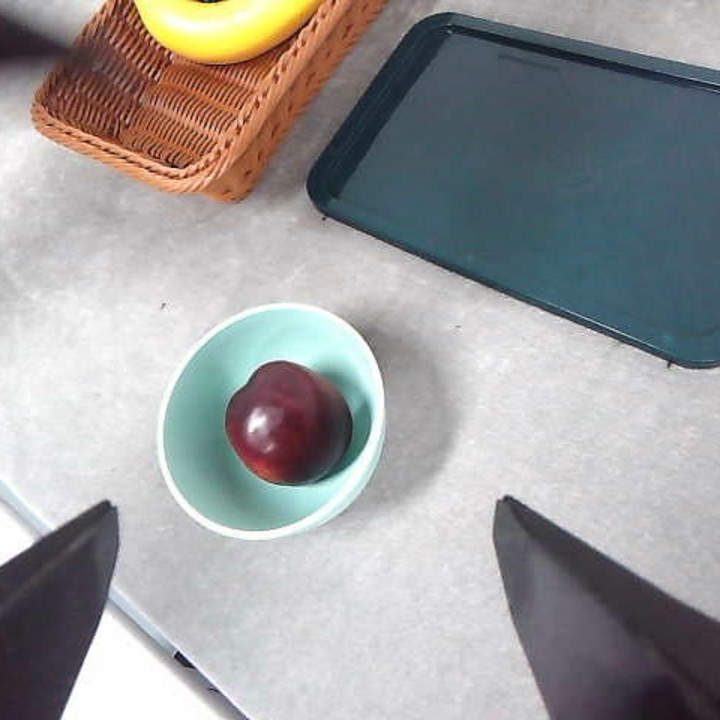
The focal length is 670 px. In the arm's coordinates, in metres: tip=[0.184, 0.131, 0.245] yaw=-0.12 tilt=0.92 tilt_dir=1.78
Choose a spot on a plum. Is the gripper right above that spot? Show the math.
Plum: pixel (290, 422)
Going straight down, the gripper lands at: (494, 641)
Gap right in the image ≈ -0.075 m
Gap up in the image ≈ 0.093 m
Image right, in the arm's axes = (cos(yaw), sin(yaw)) = (cos(-0.12), sin(-0.12)) = (0.993, -0.120)
Image up, in the arm's axes = (-sin(yaw), cos(yaw)) = (0.120, 0.993)
Move = gap right × image right + gap up × image up = -0.075 × (0.993, -0.120) + 0.093 × (0.120, 0.993) = (-0.063, 0.101) m
Target = tip + move = (0.184, 0.131) + (-0.063, 0.101) = (0.121, 0.232) m
Distance to move = √((-0.063)² + 0.101²) = 0.119 m
Lined up (within 0.02 m)? 0.119 ≥ 0.02, so no
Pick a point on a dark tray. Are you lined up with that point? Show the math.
Dark tray: pixel (564, 180)
Going straight down, the gripper lands at: (494, 641)
Gap right in the image ≈ 0.068 m
Gap up in the image ≈ 0.237 m
Image right, in the arm's axes = (cos(yaw), sin(yaw)) = (cos(-0.12), sin(-0.12)) = (0.993, -0.120)
Image up, in the arm's axes = (-sin(yaw), cos(yaw)) = (0.120, 0.993)
Move = gap right × image right + gap up × image up = 0.068 × (0.993, -0.120) + 0.237 × (0.120, 0.993) = (0.096, 0.227) m
Target = tip + move = (0.184, 0.131) + (0.096, 0.227) = (0.280, 0.358) m
Distance to move = √(0.096² + 0.227²) = 0.246 m
Lined up (within 0.02 m)? 0.246 ≥ 0.02, so no
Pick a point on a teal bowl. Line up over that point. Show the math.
Teal bowl: pixel (191, 480)
Going straight down, the gripper lands at: (494, 641)
Gap right in the image ≈ -0.134 m
Gap up in the image ≈ 0.074 m
Image right, in the arm's axes = (cos(yaw), sin(yaw)) = (cos(-0.12), sin(-0.12)) = (0.993, -0.120)
Image up, in the arm's axes = (-sin(yaw), cos(yaw)) = (0.120, 0.993)
Move = gap right × image right + gap up × image up = -0.134 × (0.993, -0.120) + 0.074 × (0.120, 0.993) = (-0.124, 0.090) m
Target = tip + move = (0.184, 0.131) + (-0.124, 0.090) = (0.060, 0.221) m
Distance to move = √((-0.124)² + 0.090²) = 0.153 m
Lined up to begin with (within 0.02 m)? 0.153 ≥ 0.02, so no
